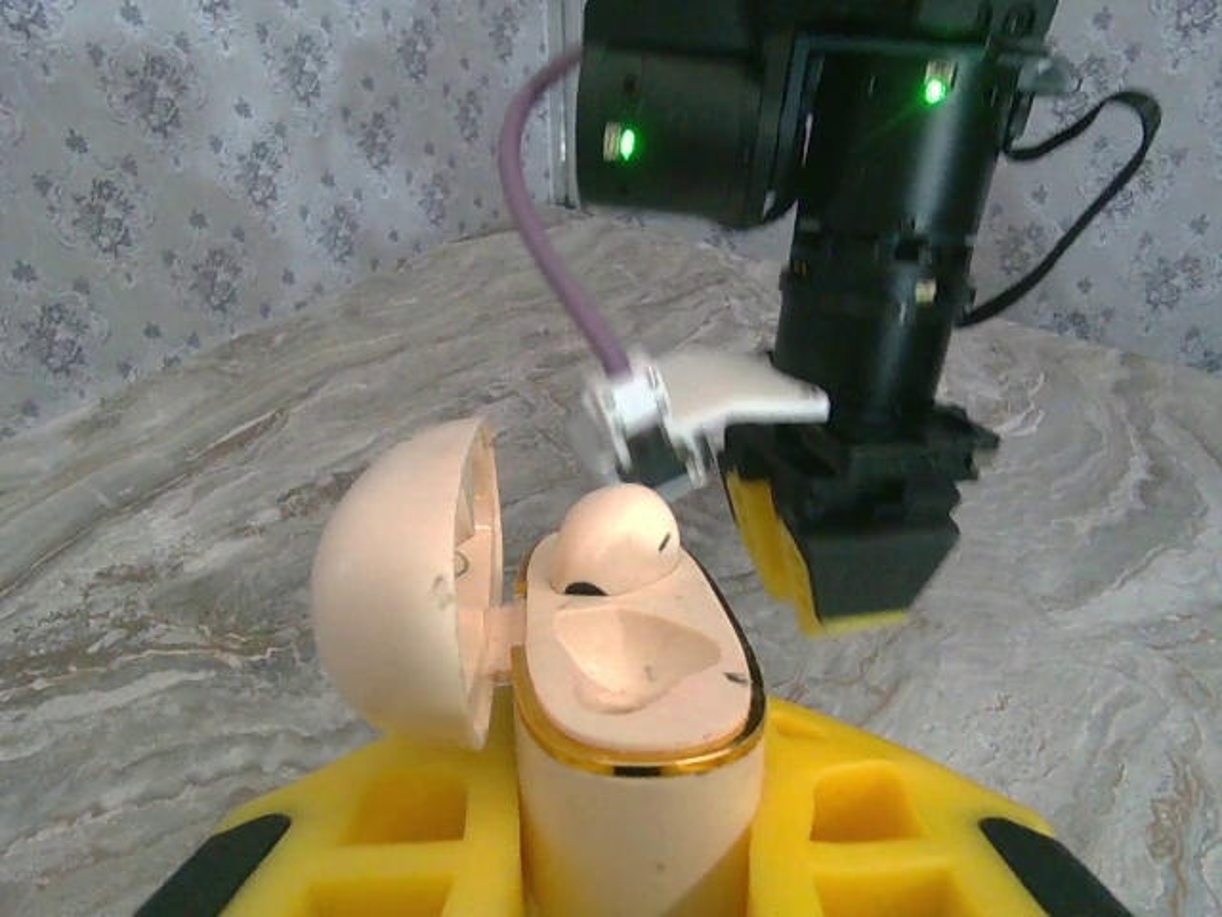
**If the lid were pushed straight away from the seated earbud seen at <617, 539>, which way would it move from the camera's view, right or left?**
left

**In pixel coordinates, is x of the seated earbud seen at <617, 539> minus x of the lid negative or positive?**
positive

